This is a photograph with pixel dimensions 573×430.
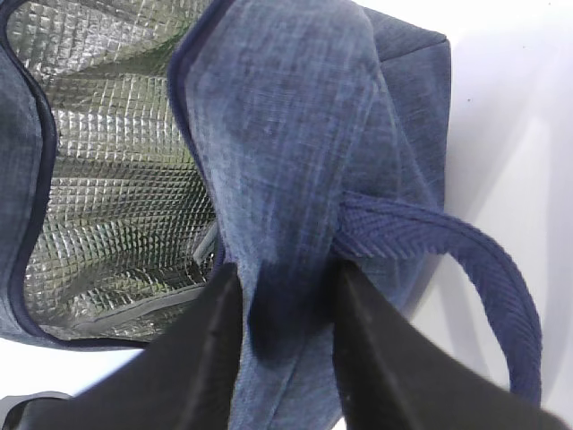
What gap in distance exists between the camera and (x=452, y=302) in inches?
8.85

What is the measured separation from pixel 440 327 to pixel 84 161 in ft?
0.639

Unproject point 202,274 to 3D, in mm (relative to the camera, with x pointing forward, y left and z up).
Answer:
(266, 52, -46)

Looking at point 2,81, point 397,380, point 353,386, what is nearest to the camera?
point 397,380

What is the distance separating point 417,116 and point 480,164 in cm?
8.4

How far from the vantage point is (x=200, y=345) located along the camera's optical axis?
0.078 meters

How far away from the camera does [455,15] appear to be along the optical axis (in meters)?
0.278

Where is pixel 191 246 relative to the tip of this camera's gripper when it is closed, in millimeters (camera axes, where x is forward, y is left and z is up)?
(145, 58, -4)

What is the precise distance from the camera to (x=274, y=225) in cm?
10.8

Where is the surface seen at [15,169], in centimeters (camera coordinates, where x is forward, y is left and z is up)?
(18.3, 11.3, 1.2)

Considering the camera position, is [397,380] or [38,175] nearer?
[397,380]

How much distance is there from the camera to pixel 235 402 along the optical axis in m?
0.121

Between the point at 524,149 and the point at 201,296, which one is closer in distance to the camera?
the point at 201,296

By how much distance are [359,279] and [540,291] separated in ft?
0.412

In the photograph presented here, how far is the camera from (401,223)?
4.26 inches

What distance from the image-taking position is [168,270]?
25.5 cm

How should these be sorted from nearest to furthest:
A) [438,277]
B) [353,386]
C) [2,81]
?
[353,386] → [2,81] → [438,277]

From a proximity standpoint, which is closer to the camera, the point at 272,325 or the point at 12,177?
the point at 272,325

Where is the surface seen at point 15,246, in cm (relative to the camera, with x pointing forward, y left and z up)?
(18.7, 11.5, -2.0)

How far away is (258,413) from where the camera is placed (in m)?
0.119

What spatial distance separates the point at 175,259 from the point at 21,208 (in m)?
0.091

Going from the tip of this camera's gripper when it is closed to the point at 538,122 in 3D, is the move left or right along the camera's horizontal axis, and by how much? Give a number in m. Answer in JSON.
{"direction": "right", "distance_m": 0.118}

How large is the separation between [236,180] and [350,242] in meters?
0.032

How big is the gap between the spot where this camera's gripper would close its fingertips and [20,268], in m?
0.132

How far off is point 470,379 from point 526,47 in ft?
0.681

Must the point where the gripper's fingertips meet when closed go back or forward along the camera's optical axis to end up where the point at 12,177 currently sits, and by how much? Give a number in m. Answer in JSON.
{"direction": "forward", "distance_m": 0.061}

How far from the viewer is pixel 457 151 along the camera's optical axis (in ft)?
0.809
